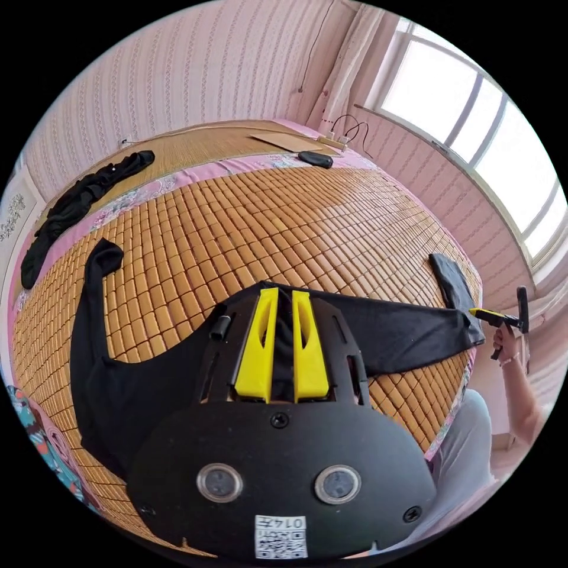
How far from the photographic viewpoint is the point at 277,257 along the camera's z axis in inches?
11.33

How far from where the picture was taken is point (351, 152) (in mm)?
795

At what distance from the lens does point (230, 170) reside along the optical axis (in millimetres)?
415

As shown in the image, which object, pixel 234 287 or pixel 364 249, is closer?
pixel 234 287

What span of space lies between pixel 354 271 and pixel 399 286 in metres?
0.12

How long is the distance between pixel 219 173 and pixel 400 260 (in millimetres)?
563

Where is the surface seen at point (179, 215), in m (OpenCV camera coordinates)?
(-0.233, -0.163, 0.297)

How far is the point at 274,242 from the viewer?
0.30m

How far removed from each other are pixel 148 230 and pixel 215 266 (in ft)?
0.64

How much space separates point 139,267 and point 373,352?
0.42 m

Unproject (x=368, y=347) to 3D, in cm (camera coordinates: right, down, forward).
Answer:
(13.1, 9.2, 23.7)

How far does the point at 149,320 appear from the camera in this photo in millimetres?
193

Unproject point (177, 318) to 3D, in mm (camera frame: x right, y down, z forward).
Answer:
(-157, 41, 206)

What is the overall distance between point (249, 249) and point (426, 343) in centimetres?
39.4

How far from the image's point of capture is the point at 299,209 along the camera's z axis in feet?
1.20

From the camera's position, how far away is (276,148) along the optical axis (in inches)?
22.26

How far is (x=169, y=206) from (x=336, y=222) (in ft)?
1.33

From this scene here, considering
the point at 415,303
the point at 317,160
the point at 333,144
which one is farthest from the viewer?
the point at 333,144

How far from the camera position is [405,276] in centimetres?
34.4

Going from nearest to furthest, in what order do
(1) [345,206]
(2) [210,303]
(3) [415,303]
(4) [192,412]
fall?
(4) [192,412] < (2) [210,303] < (3) [415,303] < (1) [345,206]

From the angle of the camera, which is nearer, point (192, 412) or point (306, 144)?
point (192, 412)

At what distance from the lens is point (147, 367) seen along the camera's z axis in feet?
0.53

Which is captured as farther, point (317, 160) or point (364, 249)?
point (317, 160)
